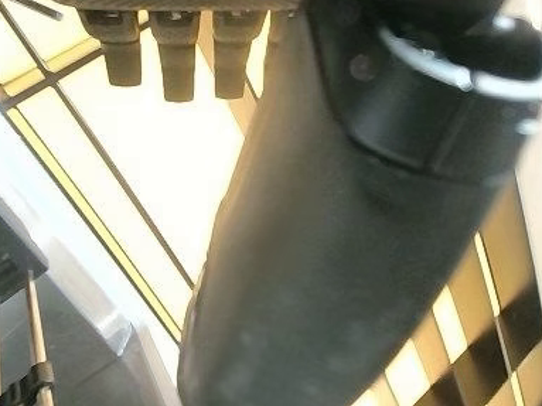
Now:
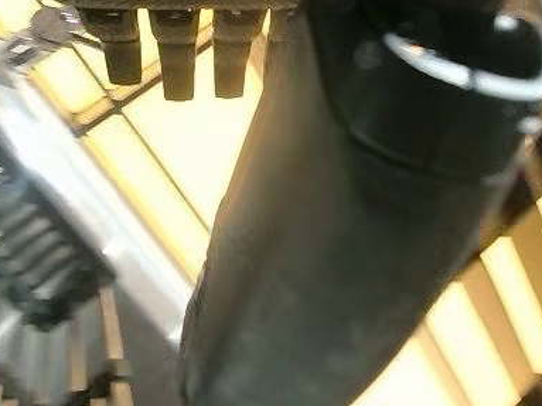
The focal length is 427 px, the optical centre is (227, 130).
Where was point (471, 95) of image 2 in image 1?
on the gripper
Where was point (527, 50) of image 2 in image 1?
on the gripper
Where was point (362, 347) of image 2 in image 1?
on the gripper
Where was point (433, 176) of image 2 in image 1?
on the gripper
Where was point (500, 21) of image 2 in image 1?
on the gripper
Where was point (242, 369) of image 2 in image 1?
on the gripper
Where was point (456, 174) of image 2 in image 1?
on the gripper
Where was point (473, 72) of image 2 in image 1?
on the gripper
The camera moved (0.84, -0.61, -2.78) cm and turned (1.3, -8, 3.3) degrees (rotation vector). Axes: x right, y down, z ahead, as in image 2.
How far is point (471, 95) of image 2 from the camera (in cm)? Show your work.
Same point in image 1: it moves with the camera, so can't triangulate
Depth by eye ~ 4.8 cm
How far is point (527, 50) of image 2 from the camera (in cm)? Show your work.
Same point in image 1: it moves with the camera, so can't triangulate
Depth by eye ~ 5.5 cm
